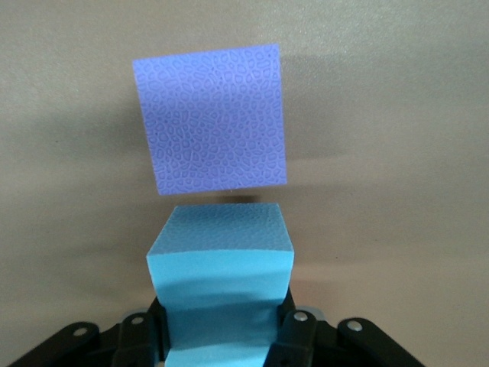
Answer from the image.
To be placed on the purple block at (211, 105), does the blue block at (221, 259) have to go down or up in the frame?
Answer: up
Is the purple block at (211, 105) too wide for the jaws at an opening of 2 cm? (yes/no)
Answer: yes
